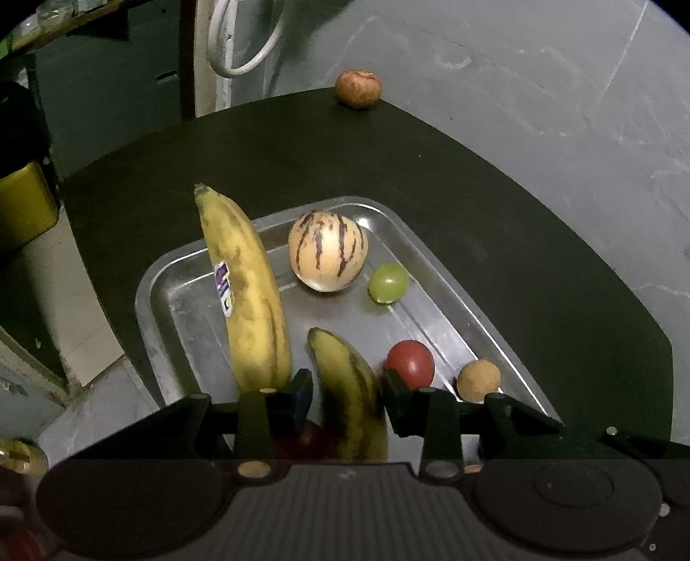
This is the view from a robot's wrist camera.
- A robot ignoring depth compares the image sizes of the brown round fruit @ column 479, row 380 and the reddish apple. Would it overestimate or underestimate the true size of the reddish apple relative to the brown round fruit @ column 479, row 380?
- Underestimate
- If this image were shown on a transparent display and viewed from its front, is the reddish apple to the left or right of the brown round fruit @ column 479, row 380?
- Left
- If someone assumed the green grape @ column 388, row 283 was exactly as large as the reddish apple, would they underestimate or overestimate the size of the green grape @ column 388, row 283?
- Overestimate
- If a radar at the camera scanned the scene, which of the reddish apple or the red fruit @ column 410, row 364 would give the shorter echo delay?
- The red fruit
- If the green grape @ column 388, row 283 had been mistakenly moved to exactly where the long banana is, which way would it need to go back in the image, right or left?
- Right
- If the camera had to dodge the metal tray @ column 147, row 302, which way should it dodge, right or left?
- Right
